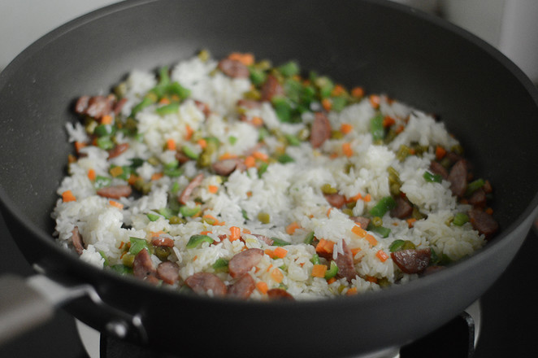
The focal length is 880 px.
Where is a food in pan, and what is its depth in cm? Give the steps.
Pixel: (264, 185)
Edge pixels: (69, 168), (485, 201)
Size in the image = √((485 − 69)² + (201 − 168)²) = 417 px
Actual size ≈ 23.0 cm
Depth = focal length × actual size ÷ size in the image = 880 × 23.0 ÷ 417 = 48.5 cm
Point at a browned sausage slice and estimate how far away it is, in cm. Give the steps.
Pixel: (206, 284)
Edge pixels: (186, 279), (227, 289)
Size in the image = √((227 − 186)² + (289 − 279)²) = 42 px
Actual size ≈ 2.0 cm
Depth = focal length × actual size ÷ size in the image = 880 × 2.0 ÷ 42 = 41.9 cm
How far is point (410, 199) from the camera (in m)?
0.47
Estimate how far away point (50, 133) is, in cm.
49.2
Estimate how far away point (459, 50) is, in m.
0.50
